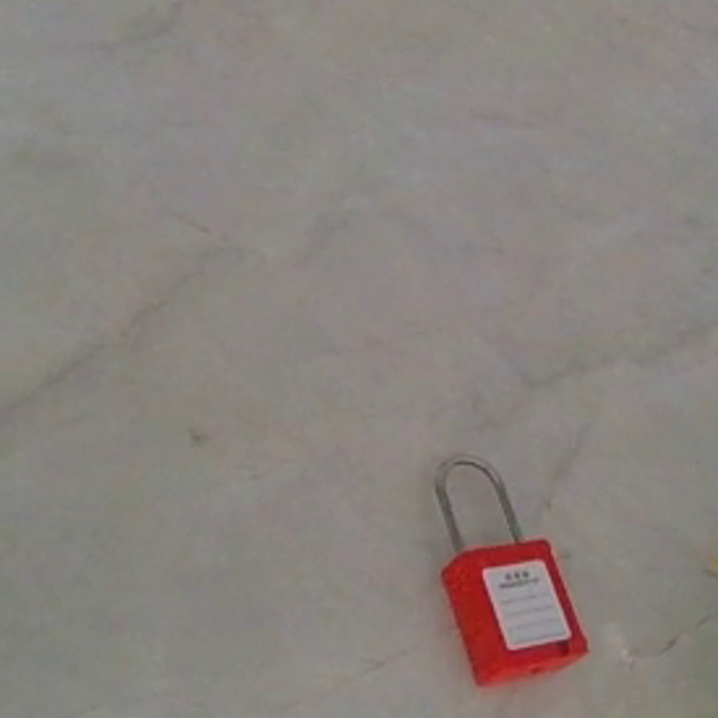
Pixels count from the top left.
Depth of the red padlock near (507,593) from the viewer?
Approximately 366 mm.
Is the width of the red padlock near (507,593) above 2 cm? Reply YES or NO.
YES
